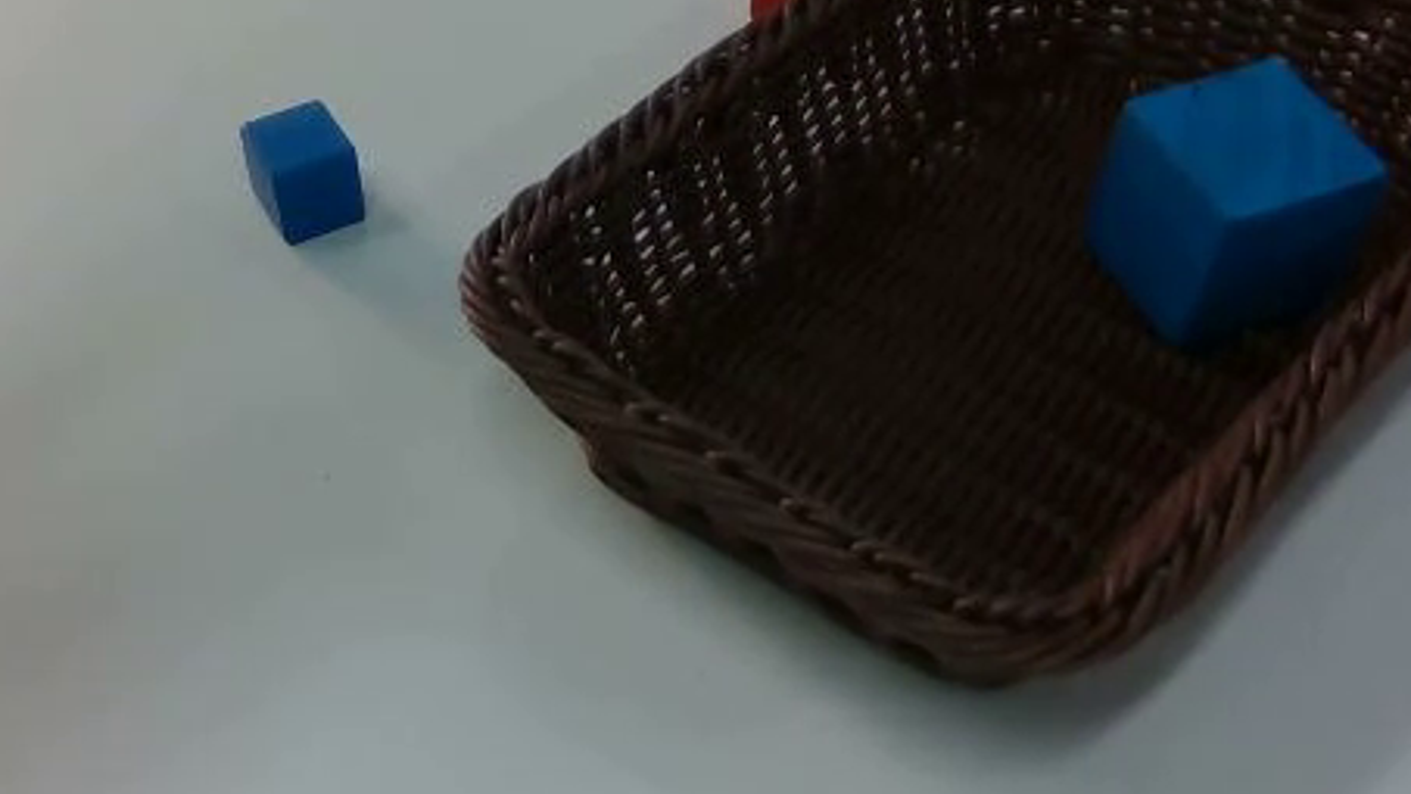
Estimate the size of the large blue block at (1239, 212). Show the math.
Physical span ≈ 7.3 cm
Opposite edges: (1136, 101), (1320, 300)
Apparent span = √((1320 - 1136)² + (300 - 101)²) = 271 px
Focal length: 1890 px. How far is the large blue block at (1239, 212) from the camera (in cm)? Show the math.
Depth = focal length · physical span / apparent span = 1890 · 7.3 / 271 = 50.9 cm
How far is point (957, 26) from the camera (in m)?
0.582
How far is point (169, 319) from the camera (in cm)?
57.1
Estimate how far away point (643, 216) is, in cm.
50.9
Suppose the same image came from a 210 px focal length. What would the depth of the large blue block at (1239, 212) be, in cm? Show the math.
Depth = focal length · physical span / apparent span = 210 · 7.3 / 271 = 5.7 cm
